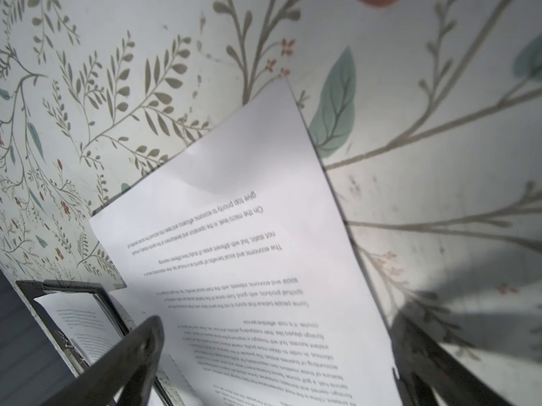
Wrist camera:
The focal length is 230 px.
Input: Do we move right or left to line up with the sheet at (225, 240)? Reply in plain English.
Output: Easy: left.
Input: How much more must the gripper move forward for its fingers to be level with the sheet at (225, 240), in millimetres? Reply in plain English.
Output: It's 42 mm.
Input: I'd like to know the vertical offset, gripper frame, from my fingers' line to the sheet at (225, 240). Measure in millimetres. Reply in plain English.
Output: Approximately 12 mm up.
